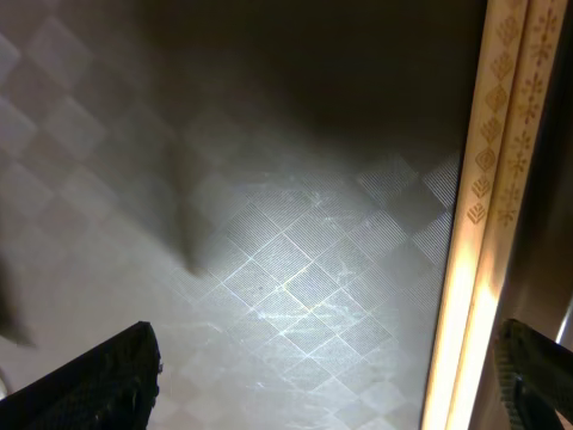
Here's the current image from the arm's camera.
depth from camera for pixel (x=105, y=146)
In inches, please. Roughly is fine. roughly 4 in
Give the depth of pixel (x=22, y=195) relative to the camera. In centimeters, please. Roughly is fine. roughly 11 cm
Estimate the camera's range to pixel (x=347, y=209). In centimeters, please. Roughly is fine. roughly 11 cm
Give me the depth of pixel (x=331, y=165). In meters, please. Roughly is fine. roughly 0.10 m
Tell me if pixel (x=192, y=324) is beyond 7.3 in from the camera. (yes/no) no
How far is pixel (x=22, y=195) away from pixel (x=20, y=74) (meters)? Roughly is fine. roughly 0.03 m
